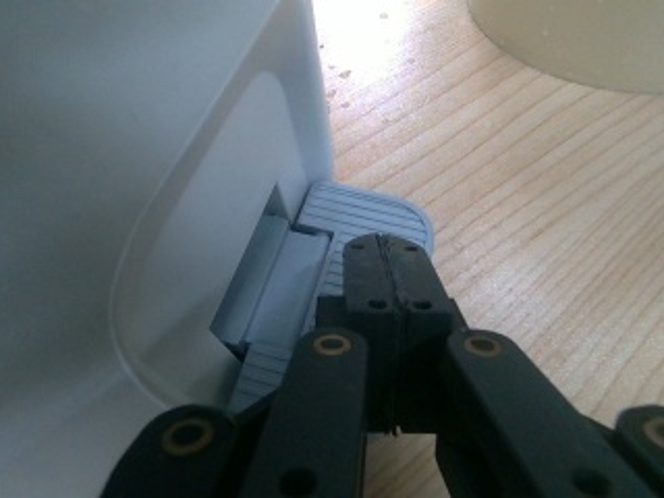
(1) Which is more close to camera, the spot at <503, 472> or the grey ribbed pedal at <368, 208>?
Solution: spot at <503, 472>
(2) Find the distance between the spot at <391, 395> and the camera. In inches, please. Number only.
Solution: 3.1
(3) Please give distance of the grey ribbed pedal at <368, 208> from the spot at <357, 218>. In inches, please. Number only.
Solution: 0.2
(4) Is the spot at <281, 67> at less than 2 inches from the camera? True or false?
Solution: false
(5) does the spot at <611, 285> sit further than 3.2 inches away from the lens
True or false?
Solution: true
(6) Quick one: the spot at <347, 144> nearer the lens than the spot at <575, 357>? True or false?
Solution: false
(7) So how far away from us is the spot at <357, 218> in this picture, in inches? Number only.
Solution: 4.7
